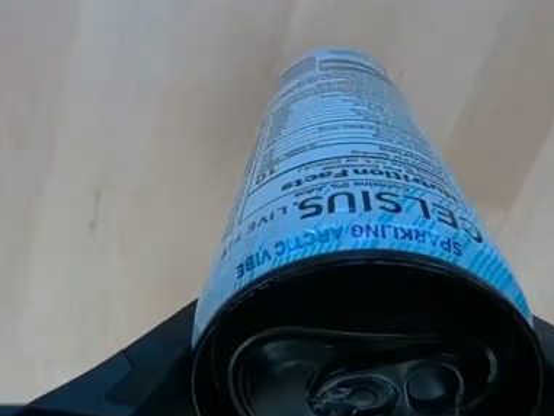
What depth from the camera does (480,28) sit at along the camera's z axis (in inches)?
8.84

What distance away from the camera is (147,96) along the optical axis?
0.231 metres

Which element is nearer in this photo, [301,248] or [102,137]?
[301,248]

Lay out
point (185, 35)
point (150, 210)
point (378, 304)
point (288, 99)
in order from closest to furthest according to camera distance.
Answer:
point (378, 304)
point (288, 99)
point (185, 35)
point (150, 210)

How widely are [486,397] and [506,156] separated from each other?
0.199m

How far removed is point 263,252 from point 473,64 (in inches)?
7.93

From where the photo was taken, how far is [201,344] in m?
0.068

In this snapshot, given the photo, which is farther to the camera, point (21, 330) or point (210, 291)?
point (21, 330)

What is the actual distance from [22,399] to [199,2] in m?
0.245

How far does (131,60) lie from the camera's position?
0.226 meters

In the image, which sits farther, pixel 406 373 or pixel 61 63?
pixel 61 63

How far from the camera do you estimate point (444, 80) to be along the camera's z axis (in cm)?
23.1

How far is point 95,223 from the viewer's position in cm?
24.7

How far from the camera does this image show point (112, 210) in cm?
24.5

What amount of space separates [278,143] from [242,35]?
13.7cm

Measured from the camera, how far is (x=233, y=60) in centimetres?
22.7

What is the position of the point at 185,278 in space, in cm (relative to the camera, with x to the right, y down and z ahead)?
(-5.0, 3.9, 25.6)

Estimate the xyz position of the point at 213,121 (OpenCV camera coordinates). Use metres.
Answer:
(-0.031, -0.042, 0.234)

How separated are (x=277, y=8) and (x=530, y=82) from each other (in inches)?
5.06

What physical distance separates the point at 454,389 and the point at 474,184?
19.4 cm

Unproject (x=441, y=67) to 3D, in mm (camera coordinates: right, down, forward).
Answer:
(79, -68, 229)

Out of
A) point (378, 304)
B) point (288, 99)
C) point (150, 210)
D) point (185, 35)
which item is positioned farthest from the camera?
point (150, 210)

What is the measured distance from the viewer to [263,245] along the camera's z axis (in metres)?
0.071
